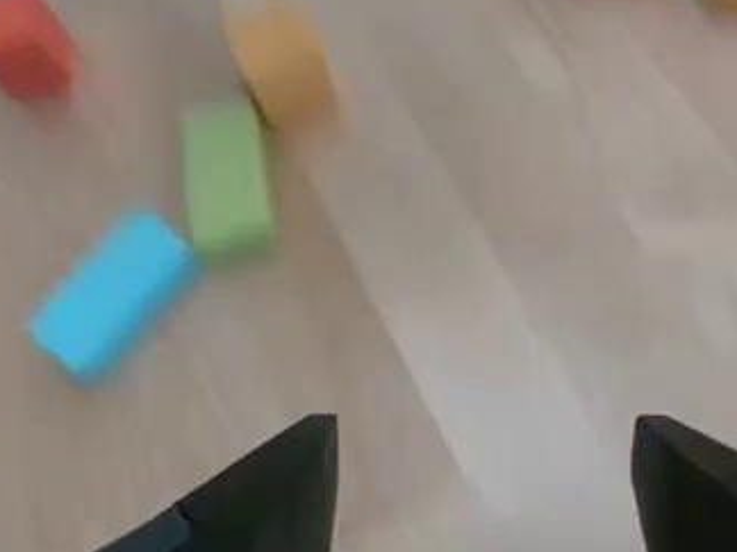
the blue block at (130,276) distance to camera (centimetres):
26.5
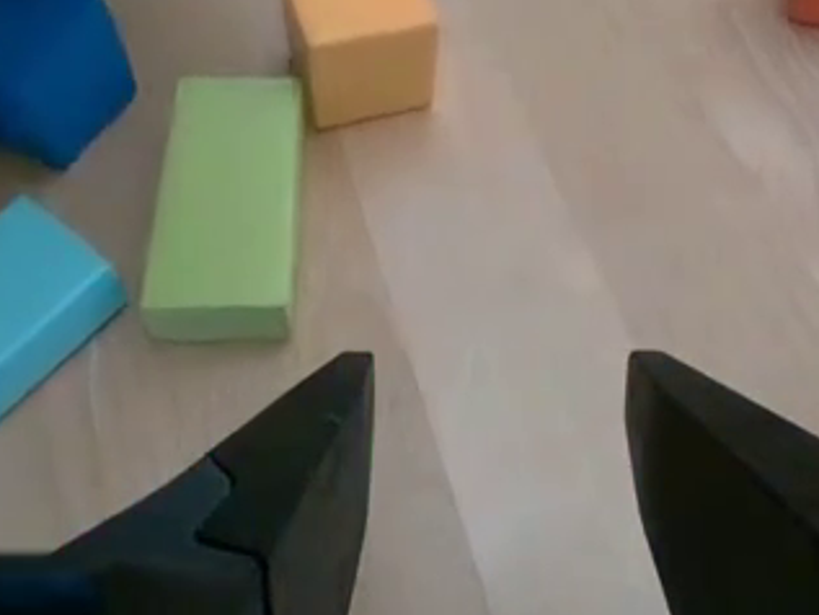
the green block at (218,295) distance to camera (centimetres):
16.5
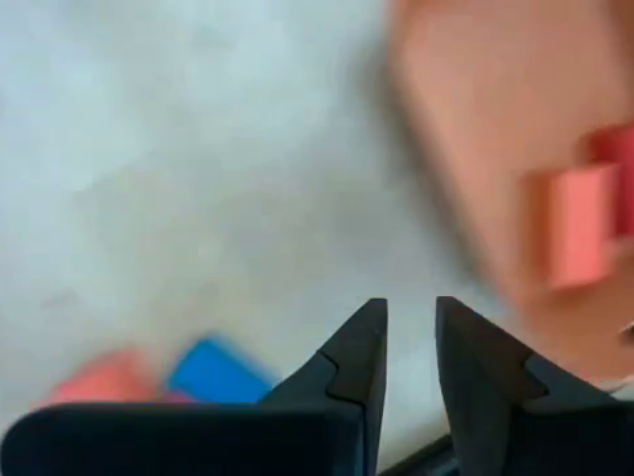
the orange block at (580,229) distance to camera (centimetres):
22.1
